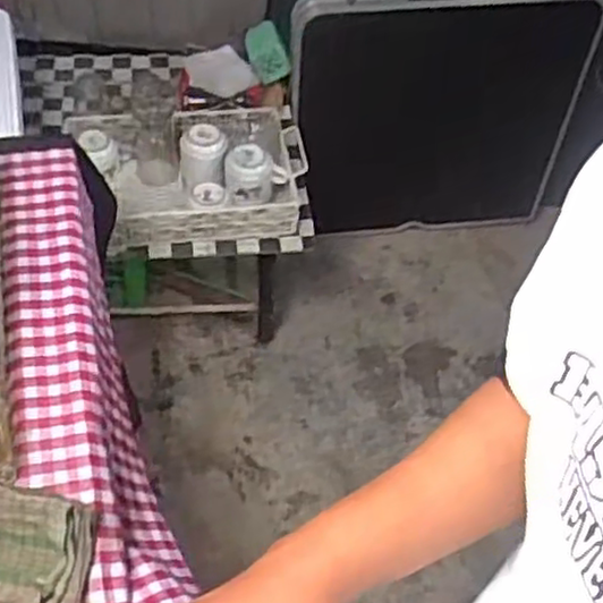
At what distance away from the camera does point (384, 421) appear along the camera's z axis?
68.64 inches

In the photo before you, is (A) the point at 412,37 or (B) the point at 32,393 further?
(A) the point at 412,37

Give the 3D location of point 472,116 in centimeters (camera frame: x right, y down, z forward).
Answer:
(39.8, -43.3, 192.1)

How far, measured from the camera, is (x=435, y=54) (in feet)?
5.720

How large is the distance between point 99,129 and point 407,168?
80.3 cm

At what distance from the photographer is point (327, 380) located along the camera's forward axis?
5.894 ft

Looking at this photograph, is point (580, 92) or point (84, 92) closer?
point (84, 92)

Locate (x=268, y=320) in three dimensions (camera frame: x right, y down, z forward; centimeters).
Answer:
(-7.8, 4.4, 189.5)

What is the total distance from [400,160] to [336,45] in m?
0.423

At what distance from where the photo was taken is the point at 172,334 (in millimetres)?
1858

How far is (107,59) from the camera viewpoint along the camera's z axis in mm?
1701

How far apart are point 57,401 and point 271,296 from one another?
110.5cm

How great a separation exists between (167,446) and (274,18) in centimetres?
89.2

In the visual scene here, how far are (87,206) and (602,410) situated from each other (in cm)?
87.5

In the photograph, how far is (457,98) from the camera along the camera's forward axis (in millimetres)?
1870

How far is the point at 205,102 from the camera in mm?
1552

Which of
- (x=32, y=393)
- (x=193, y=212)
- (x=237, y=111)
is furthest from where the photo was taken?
(x=237, y=111)

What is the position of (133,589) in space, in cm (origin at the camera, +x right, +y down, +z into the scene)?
(-15.8, 27.1, 75.5)

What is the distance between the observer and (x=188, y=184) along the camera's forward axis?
147.1 centimetres

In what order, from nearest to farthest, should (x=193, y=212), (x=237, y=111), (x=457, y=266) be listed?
(x=193, y=212)
(x=237, y=111)
(x=457, y=266)

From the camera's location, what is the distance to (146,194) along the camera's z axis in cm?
149.0

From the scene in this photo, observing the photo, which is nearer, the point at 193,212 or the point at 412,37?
the point at 193,212

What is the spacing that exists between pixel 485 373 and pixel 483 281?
0.253 meters
